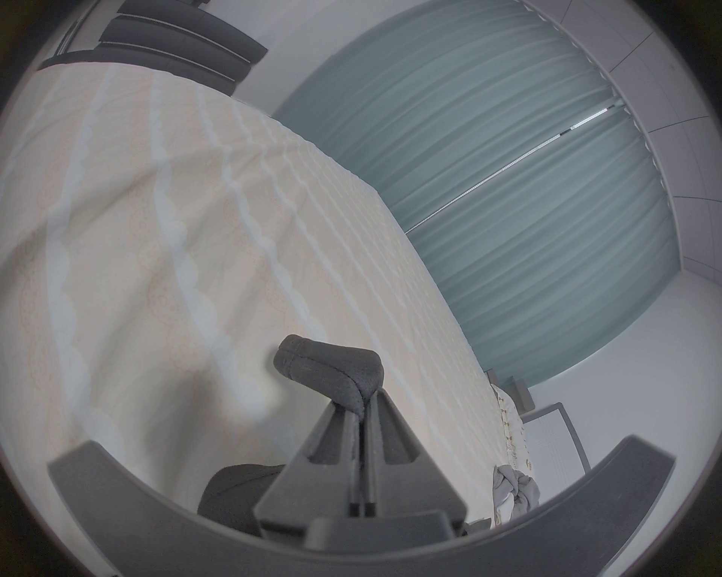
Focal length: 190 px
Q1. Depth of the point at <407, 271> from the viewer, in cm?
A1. 57.1 centimeters

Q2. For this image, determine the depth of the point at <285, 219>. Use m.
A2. 0.201 meters

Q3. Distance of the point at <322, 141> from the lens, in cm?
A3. 129.4 centimeters

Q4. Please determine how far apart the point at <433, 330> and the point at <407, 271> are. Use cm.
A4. 19.0 centimeters

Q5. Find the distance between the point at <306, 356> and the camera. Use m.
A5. 0.090 meters

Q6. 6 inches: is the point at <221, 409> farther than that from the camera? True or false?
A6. False

